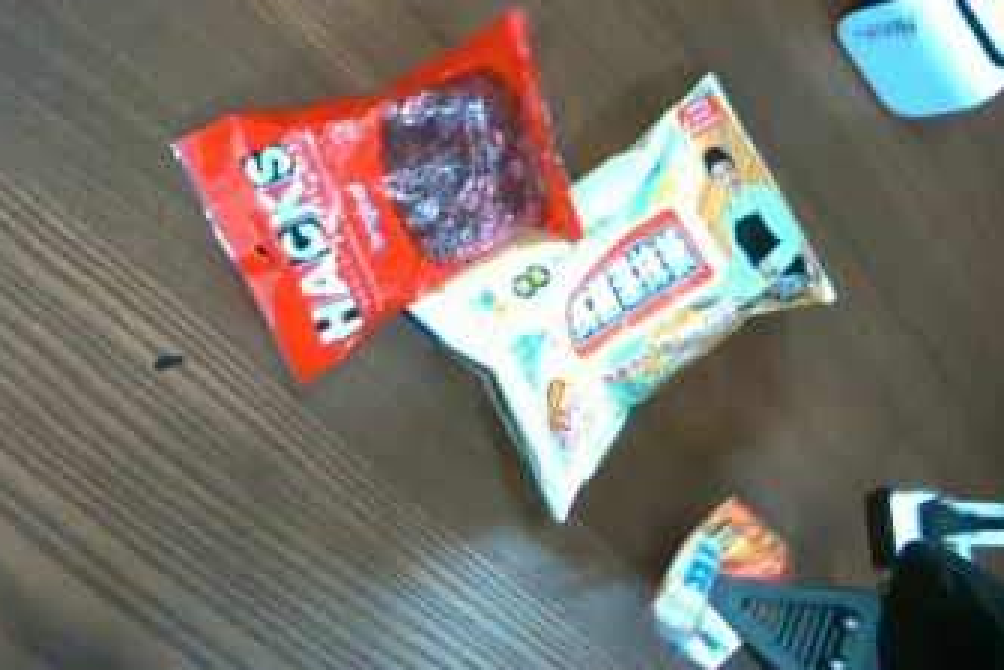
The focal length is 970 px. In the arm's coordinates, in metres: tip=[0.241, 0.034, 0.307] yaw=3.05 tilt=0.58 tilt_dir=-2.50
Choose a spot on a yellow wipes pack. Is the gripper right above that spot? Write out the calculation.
Yellow wipes pack: at (581, 321)
Where the gripper would land: (42, 277)
Error right in the image ≈ 0.244 m
Error up in the image ≈ -0.028 m
Image right, in the arm's axes = (cos(yaw), sin(yaw)) = (cos(3.05), sin(3.05)) = (-0.996, 0.091)
Image up, in the arm's axes = (-sin(yaw), cos(yaw)) = (-0.091, -0.996)
Move = error right × image right + error up × image up = 0.244 × (-0.996, 0.091) + (-0.028) × (-0.091, -0.996) = (-0.240, 0.050) m
Goal = tip + move = (0.241, 0.034) + (-0.240, 0.050) = (0.001, 0.084) m
Length of the move = √((-0.240)² + 0.050²) = 0.245 m
Lined up (within 0.02 m)? 0.245 ≥ 0.02, so no
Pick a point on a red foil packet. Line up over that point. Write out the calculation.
Red foil packet: at (375, 189)
Where the gripper would land: (42, 277)
Error right in the image ≈ 0.130 m
Error up in the image ≈ 0.035 m
Image right, in the arm's axes = (cos(yaw), sin(yaw)) = (cos(3.05), sin(3.05)) = (-0.996, 0.091)
Image up, in the arm's axes = (-sin(yaw), cos(yaw)) = (-0.091, -0.996)
Move = error right × image right + error up × image up = 0.130 × (-0.996, 0.091) + 0.035 × (-0.091, -0.996) = (-0.133, -0.023) m
Goal = tip + move = (0.241, 0.034) + (-0.133, -0.023) = (0.108, 0.011) m
Length of the move = √((-0.133)² + (-0.023)²) = 0.135 m
Lined up before moving (within 0.02 m)? 0.135 ≥ 0.02, so no
